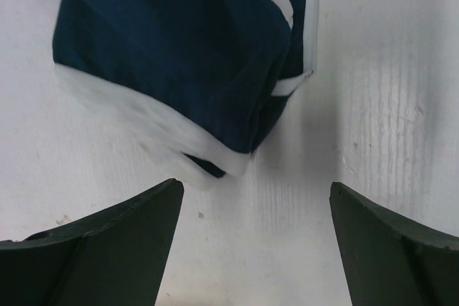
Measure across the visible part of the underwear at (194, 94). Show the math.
Actual size ~ 14.6 cm
Endpoints: (75, 94), (292, 94)
Apparent size = 292 - 75 = 217 px
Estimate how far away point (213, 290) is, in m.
0.226
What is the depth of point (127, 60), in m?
0.171
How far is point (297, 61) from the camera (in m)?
0.162
